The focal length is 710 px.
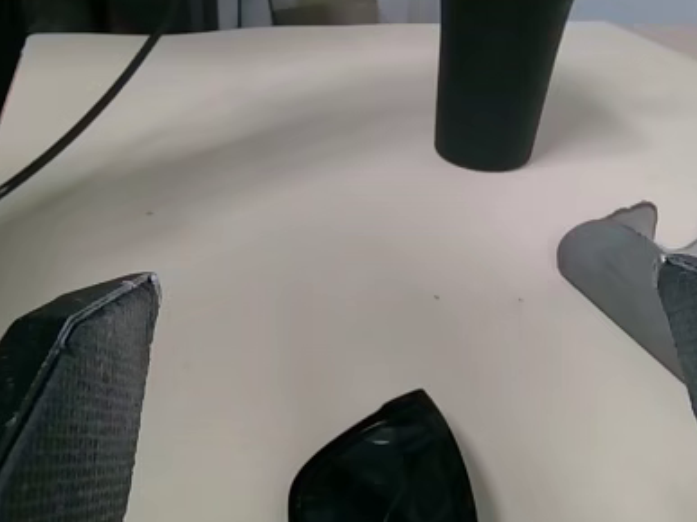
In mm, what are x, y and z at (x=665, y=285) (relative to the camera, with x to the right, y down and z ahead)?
(45, 3, 100)

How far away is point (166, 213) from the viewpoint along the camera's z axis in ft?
1.201

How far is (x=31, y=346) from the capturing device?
0.071 meters

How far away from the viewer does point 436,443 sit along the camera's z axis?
8.32 inches

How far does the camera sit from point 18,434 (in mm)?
61

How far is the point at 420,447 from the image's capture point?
0.689ft

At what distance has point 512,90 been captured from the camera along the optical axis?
1.272 ft

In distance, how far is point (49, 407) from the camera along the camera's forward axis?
6.6 centimetres

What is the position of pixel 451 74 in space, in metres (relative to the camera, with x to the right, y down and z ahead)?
(0.057, -0.104, 0.388)

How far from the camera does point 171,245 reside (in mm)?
341

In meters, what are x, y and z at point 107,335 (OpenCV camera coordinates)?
(-0.028, 0.009, 0.081)

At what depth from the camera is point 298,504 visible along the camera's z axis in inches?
7.96
